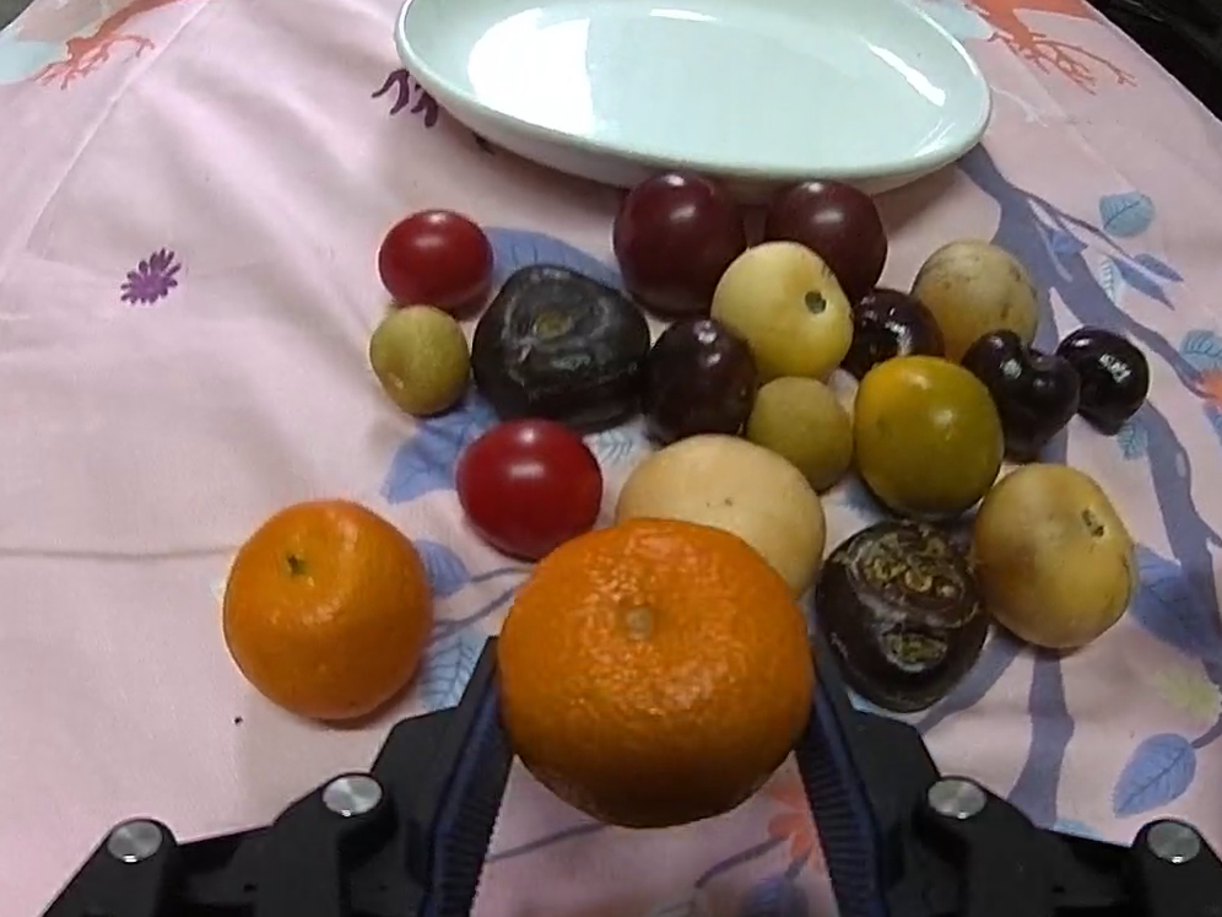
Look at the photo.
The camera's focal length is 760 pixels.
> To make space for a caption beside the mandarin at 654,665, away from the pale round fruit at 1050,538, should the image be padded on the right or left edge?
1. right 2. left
2
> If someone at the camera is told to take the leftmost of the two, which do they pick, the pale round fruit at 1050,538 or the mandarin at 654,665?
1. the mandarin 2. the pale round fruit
1
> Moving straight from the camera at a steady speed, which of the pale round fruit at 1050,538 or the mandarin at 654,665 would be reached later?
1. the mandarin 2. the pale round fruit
2
